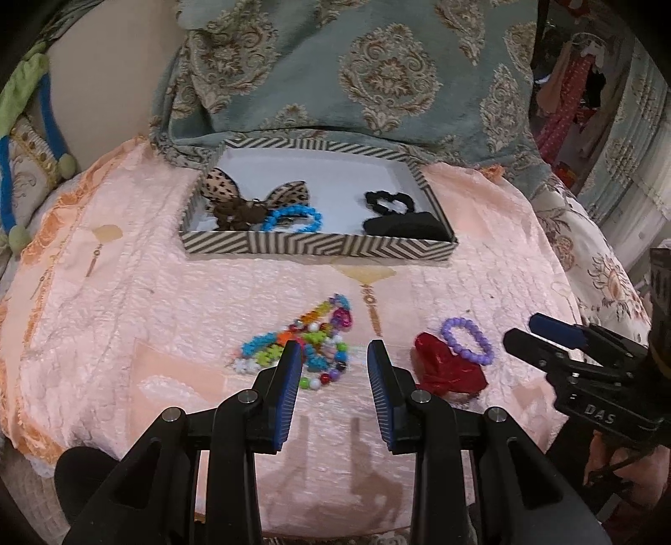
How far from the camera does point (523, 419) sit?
7.69 inches

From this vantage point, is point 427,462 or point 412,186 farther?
point 412,186

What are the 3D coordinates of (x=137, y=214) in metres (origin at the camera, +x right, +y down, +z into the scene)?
(-0.292, -0.099, 0.288)

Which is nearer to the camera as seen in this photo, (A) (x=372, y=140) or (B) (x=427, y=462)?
(B) (x=427, y=462)

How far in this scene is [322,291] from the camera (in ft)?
0.852

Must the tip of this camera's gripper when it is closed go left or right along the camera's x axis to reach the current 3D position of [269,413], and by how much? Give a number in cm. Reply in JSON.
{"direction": "left", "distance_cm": 2.0}

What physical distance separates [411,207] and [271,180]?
0.678 feet

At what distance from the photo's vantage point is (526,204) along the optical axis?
418mm

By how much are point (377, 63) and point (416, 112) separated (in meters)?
0.128

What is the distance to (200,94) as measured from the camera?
0.314 m

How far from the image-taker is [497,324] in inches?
10.40

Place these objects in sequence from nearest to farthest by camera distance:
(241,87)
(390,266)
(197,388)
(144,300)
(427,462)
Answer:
(427,462) → (197,388) → (144,300) → (390,266) → (241,87)

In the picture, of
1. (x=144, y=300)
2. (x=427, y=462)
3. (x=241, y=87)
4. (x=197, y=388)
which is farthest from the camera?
(x=241, y=87)

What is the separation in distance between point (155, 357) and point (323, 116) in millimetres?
446

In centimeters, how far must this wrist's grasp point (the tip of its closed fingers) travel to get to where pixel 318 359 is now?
8.2

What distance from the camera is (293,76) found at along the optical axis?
35.8 centimetres

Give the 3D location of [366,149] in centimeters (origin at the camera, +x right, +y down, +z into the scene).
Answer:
(5.3, -22.6, 40.2)

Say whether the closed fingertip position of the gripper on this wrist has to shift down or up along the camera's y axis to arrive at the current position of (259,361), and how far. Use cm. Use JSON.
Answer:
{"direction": "down", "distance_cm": 3.1}

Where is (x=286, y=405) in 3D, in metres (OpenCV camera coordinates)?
(-0.017, 0.043, 0.080)

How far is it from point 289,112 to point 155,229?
31.0cm

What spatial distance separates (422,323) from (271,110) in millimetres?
433

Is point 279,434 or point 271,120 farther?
point 271,120

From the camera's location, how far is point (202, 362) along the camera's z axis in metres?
0.193

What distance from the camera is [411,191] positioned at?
0.392 m

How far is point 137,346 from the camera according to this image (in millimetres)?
179

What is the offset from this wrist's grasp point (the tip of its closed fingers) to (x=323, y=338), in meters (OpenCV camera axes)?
(-0.010, 0.013, 0.081)

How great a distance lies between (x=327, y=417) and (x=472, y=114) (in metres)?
0.607
